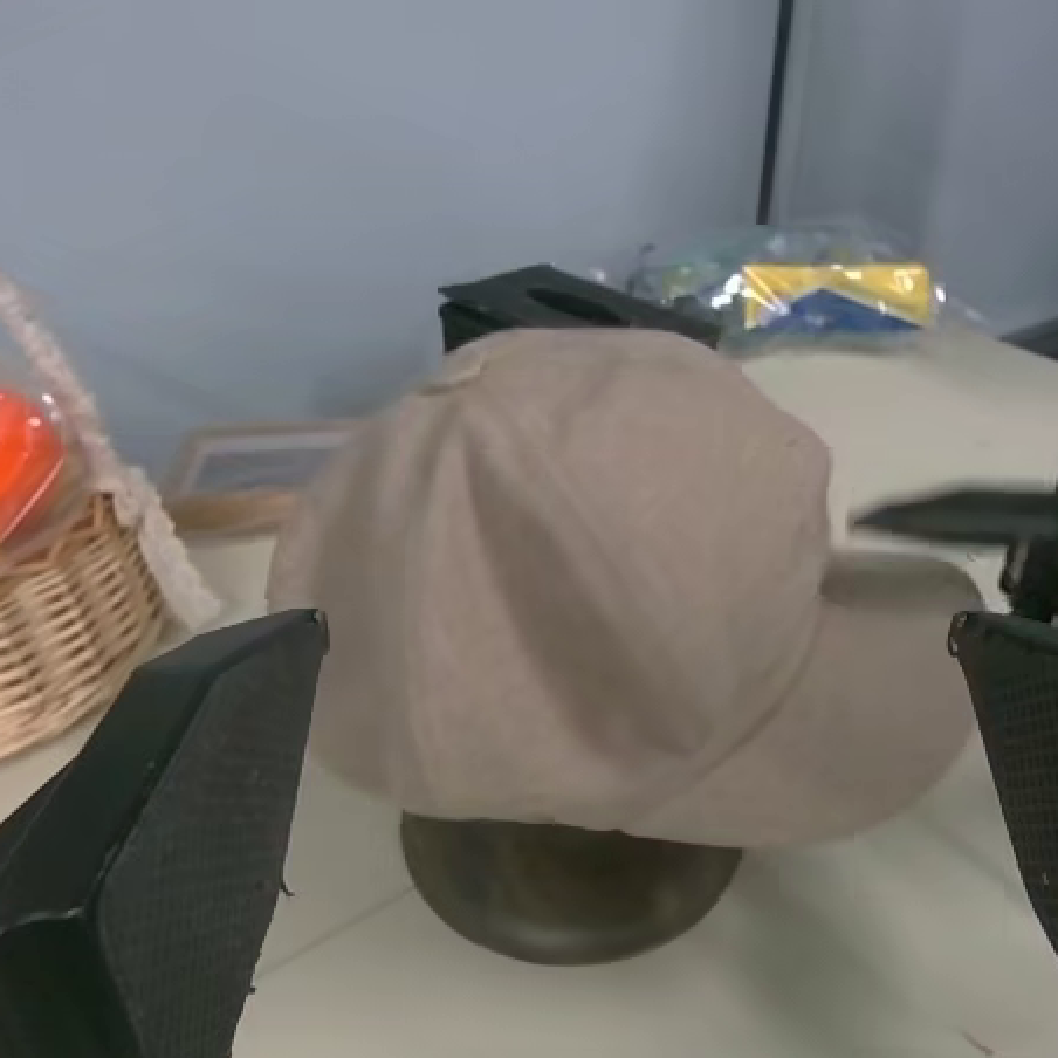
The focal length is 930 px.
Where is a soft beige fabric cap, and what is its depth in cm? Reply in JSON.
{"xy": [579, 584], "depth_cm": 25.4}
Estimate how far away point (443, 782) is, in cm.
26.1
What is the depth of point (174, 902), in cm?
6.6
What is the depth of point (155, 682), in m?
0.08
